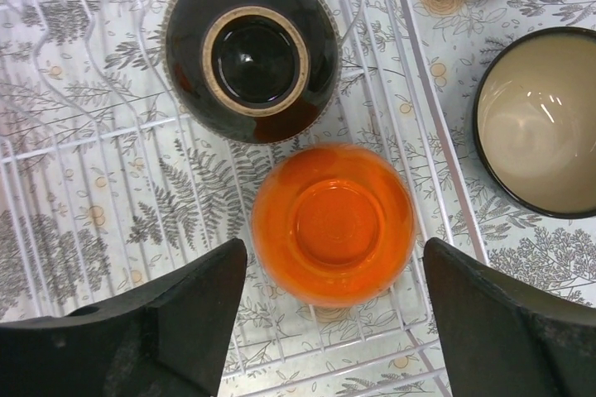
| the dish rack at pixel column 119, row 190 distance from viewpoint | 11.1 in. |
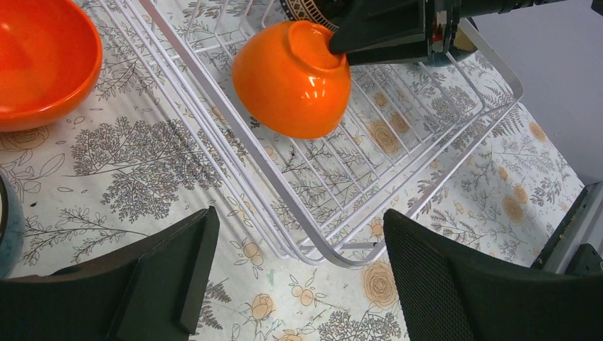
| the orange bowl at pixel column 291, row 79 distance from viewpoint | 9.5 in. |
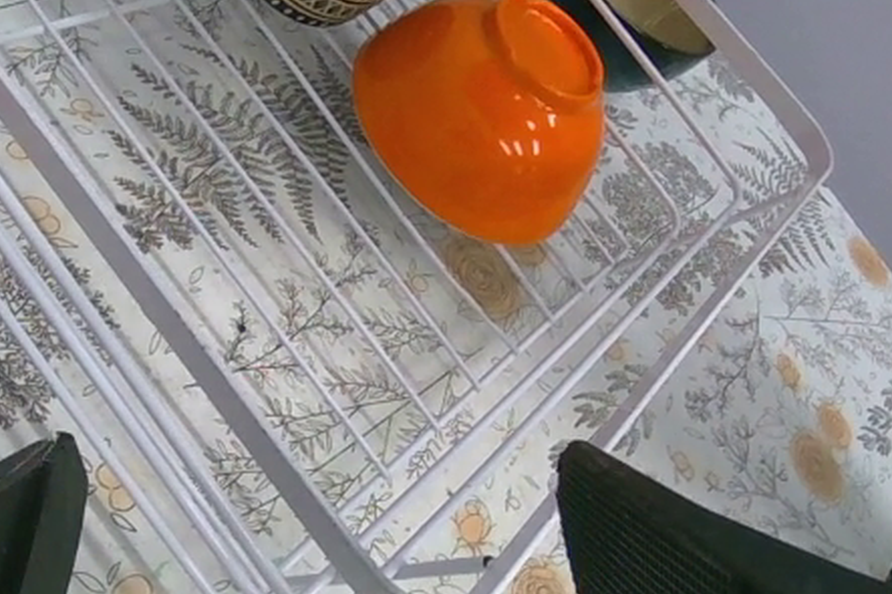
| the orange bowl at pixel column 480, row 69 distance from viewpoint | 12.9 in. |
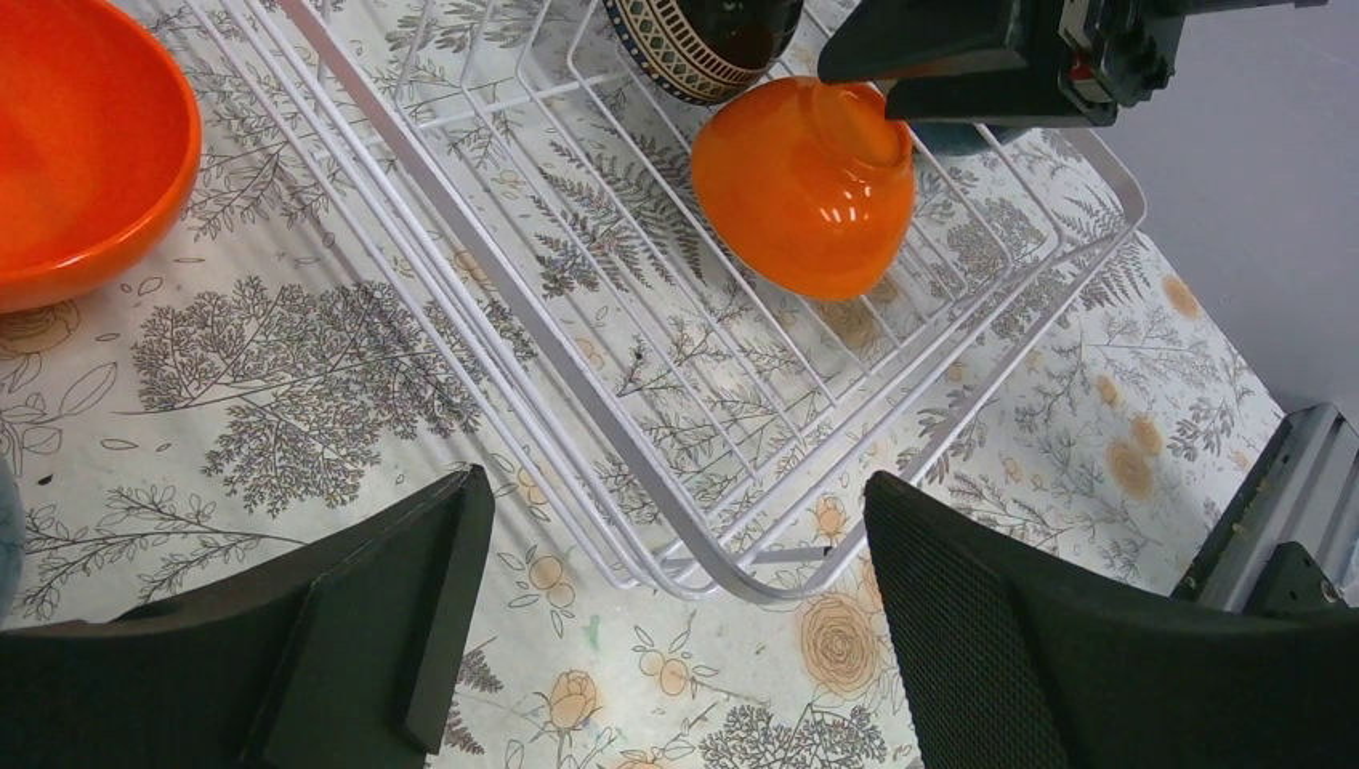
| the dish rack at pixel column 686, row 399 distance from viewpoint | 12.1 in. |
